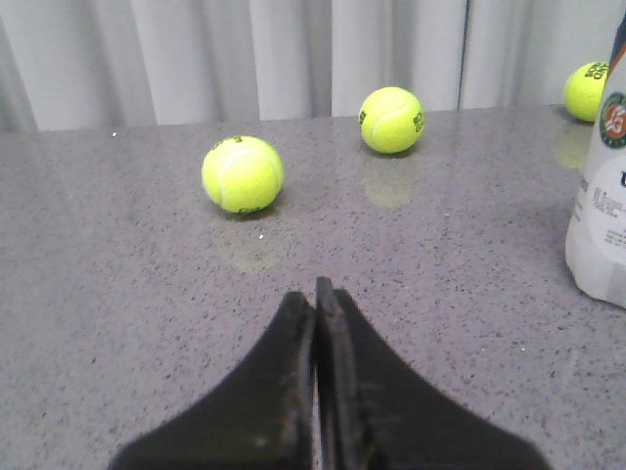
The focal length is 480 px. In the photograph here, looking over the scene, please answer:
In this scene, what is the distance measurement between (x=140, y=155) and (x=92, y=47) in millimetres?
162

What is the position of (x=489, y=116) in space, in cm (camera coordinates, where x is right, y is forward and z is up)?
(21.6, 59.4, 12.0)

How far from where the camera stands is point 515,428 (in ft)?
0.75

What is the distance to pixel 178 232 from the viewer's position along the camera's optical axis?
402mm

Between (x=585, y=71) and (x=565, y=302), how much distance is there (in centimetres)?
34.3

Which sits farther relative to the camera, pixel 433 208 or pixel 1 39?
pixel 1 39

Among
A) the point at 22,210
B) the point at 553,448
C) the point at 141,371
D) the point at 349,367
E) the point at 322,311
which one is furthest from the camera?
the point at 22,210

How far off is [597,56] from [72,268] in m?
0.63

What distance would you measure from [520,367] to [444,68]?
435mm

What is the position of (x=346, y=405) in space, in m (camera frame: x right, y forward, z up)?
(0.005, 0.077, -0.031)

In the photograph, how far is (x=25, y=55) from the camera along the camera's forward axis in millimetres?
585

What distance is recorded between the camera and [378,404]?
0.07 m

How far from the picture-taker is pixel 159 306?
0.32m

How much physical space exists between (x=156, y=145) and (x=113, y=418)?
0.39 metres

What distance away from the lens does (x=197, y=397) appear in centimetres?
25.7

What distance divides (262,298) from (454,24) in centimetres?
43.0

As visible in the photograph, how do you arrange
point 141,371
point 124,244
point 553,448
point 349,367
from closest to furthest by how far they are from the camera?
1. point 349,367
2. point 553,448
3. point 141,371
4. point 124,244

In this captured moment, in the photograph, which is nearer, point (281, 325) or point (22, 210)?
point (281, 325)

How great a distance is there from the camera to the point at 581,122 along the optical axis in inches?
21.75

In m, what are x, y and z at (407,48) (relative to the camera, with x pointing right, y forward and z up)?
(0.117, 0.605, 0.207)

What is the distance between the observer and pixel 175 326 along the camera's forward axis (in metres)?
0.30

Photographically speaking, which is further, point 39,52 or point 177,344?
point 39,52

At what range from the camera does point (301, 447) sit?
0.207ft
